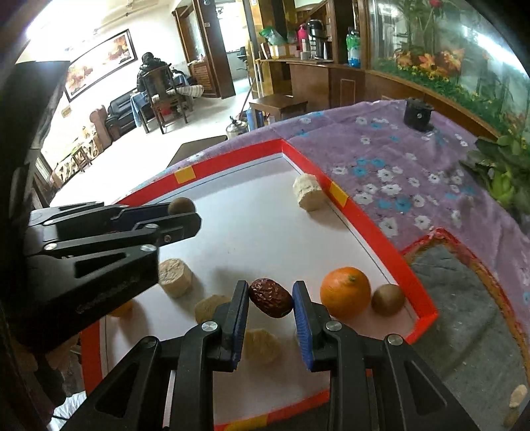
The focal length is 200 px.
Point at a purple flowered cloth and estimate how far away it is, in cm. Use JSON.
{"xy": [397, 159], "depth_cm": 23.9}
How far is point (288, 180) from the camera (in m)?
0.224
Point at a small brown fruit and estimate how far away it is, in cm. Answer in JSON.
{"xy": [388, 299], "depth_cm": 11.3}
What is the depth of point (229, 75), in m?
2.705
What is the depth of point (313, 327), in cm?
7.6
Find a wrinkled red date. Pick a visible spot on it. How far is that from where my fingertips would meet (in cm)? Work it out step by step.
Where the fingertips would meet: pixel (268, 292), depth ≈ 12.9 cm
Wrinkled red date: pixel (271, 297), depth ≈ 11.1 cm
Ahead = object depth - fingertip depth = 11.1 - 12.9 = -1.8 cm
Right of the fingertips ≈ 0.1 cm
Down from the fingertips ≈ -0.2 cm
Total distance = √(ahead² + right² + down²) = √((-1.8)² + 0.1² + (-0.2)²) = 1.8 cm
